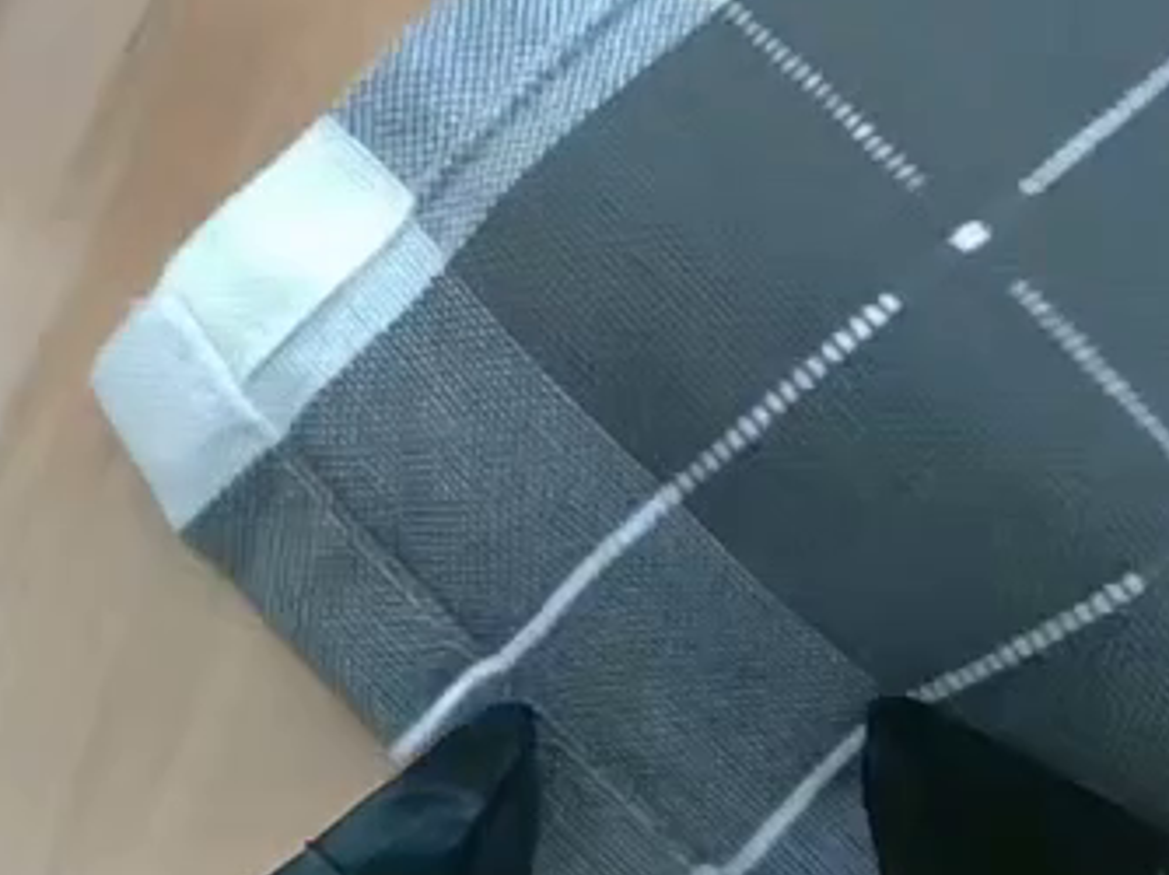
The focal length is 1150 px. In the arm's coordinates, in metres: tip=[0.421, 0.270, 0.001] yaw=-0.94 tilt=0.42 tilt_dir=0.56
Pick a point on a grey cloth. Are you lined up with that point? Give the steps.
Grey cloth: pixel (1023, 330)
Going straight down, the gripper lands at: (701, 763)
Gap right in the picture: about 0.030 m
Gap up in the picture: about 0.041 m
Picture right, in the arm's axes = (cos(yaw), sin(yaw)) = (cos(-0.94), sin(-0.94)) = (0.590, -0.808)
Picture up, in the arm's axes = (-sin(yaw), cos(yaw)) = (0.808, 0.590)
Move = gap right * picture right + gap up * picture up = 0.030 * (0.590, -0.808) + 0.041 * (0.808, 0.590) = (0.051, 0.000) m
New position = tip + move = (0.421, 0.270) + (0.051, 0.000) = (0.472, 0.270) m
Distance to move = sqrt(0.051^2 + 0.000^2) = 0.051 m
Lined up (within 0.02 m)? 0.051 >= 0.02, so no
